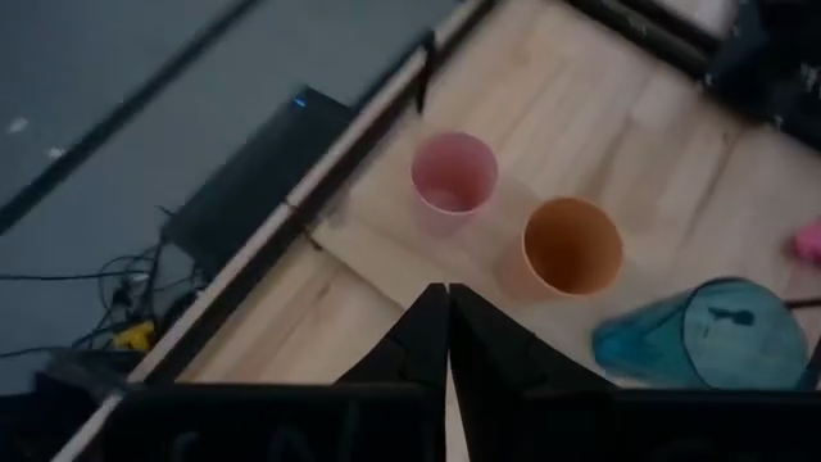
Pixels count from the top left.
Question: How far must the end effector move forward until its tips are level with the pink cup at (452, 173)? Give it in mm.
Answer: about 339 mm

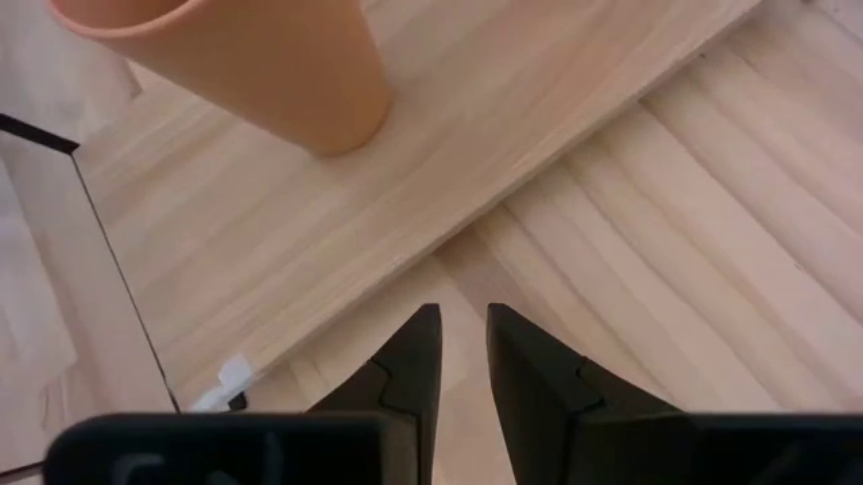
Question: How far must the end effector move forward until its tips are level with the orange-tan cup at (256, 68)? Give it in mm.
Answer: about 56 mm

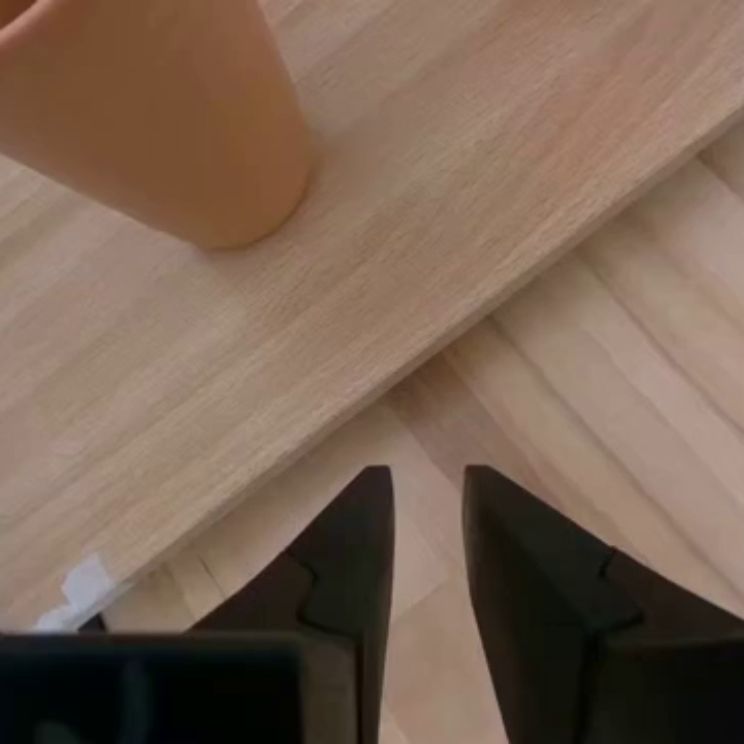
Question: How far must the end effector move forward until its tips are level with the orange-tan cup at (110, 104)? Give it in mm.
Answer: about 53 mm

